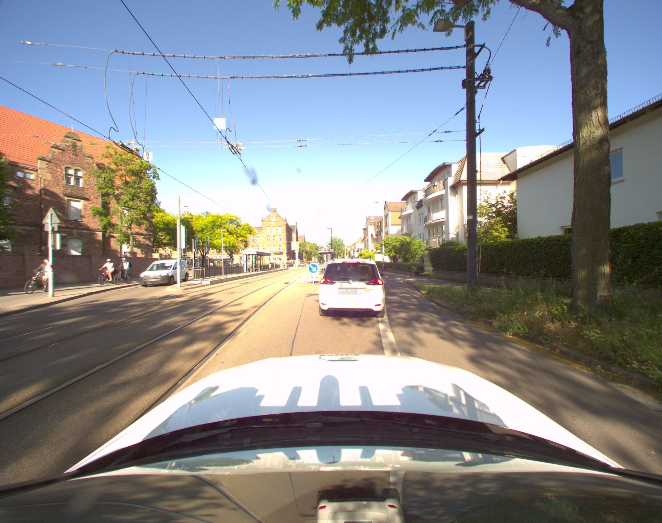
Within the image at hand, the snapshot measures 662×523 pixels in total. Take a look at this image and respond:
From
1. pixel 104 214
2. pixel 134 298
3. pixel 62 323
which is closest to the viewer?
pixel 62 323

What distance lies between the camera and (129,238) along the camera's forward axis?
106ft

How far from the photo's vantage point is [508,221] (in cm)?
1830

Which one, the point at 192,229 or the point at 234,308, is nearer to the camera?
the point at 234,308

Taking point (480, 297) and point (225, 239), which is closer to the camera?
point (480, 297)

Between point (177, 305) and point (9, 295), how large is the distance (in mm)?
10067

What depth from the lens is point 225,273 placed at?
2594cm

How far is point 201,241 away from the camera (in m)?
52.5

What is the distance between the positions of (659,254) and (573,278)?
12.0 ft

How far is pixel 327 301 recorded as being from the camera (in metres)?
6.43

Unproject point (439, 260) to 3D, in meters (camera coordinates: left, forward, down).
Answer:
(-7.41, 17.64, 0.05)

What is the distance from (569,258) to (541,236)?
241 inches

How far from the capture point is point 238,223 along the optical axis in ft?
189

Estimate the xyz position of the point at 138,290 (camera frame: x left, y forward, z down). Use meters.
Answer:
(11.78, 14.79, 1.77)

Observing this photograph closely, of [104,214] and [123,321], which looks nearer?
[123,321]

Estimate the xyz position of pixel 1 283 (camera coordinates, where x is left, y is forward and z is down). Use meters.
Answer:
(18.86, 14.00, 1.30)

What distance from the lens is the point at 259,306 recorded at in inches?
344

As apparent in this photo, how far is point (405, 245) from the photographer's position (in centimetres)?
2896

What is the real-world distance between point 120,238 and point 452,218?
3926 cm

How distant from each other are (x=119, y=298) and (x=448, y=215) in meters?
25.9

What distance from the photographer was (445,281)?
16002 millimetres

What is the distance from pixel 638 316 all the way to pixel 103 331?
33.3 ft

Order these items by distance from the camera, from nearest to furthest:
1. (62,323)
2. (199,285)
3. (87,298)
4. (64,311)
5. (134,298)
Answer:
1. (62,323)
2. (64,311)
3. (134,298)
4. (87,298)
5. (199,285)
